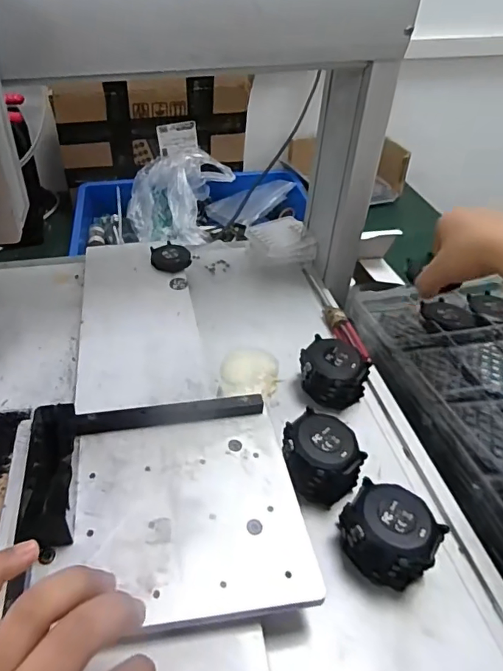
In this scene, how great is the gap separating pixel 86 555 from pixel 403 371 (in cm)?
33.5

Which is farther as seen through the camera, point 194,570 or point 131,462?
point 131,462

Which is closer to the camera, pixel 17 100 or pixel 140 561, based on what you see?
pixel 140 561

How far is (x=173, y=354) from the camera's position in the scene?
0.456 m

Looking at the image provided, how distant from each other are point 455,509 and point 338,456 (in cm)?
10.4

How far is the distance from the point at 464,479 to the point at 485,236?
19.9cm

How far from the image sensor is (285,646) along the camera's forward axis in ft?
1.077

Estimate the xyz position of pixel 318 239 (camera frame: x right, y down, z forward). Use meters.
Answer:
(0.079, -0.125, 0.594)

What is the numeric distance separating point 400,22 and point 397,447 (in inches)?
14.03

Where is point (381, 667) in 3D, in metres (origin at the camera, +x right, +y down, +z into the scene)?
(0.071, 0.191, 0.330)

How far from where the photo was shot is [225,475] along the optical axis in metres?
0.356

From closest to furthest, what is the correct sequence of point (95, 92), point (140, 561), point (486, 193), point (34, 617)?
point (34, 617) → point (140, 561) → point (95, 92) → point (486, 193)

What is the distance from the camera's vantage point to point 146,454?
36.3 cm

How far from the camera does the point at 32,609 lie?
213 millimetres

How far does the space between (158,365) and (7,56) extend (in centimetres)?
30.5

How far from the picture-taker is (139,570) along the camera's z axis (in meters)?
0.308

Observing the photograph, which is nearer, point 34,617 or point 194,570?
point 34,617

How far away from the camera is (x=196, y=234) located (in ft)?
2.647

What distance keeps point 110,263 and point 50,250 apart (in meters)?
0.365

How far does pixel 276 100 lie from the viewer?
0.931 metres

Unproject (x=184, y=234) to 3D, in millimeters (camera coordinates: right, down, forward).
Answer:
(-125, -187, 815)

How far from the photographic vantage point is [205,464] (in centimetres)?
36.1

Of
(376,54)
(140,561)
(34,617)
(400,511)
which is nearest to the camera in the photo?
(34,617)
